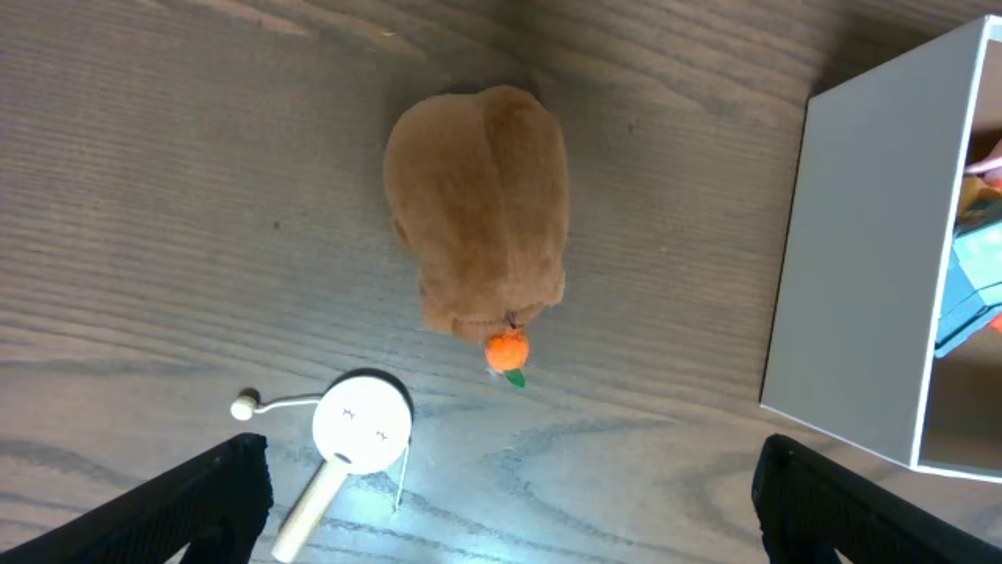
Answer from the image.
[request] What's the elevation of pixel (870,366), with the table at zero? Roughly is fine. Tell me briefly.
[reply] Relative to the table, the height of pixel (870,366) is 8 cm.
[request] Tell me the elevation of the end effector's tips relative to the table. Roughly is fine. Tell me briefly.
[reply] The fingertips are 19 cm off the table.
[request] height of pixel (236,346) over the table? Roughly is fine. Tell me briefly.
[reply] Relative to the table, the height of pixel (236,346) is 0 cm.
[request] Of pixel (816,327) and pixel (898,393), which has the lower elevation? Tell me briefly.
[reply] The one that's lower is pixel (816,327).
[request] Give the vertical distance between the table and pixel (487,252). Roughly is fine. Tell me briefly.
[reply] Relative to the table, the height of pixel (487,252) is 8 cm.
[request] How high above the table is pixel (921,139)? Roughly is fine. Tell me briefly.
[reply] Relative to the table, the height of pixel (921,139) is 8 cm.
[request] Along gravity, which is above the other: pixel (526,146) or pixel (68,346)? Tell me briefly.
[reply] The one that's higher is pixel (526,146).
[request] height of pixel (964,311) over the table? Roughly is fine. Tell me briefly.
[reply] Measured up from the table, pixel (964,311) is at 9 cm.
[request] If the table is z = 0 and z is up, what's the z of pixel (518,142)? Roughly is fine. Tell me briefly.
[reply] Pixel (518,142) is 8 cm above the table.
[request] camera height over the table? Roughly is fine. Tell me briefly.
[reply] The camera is 28 cm above the table.
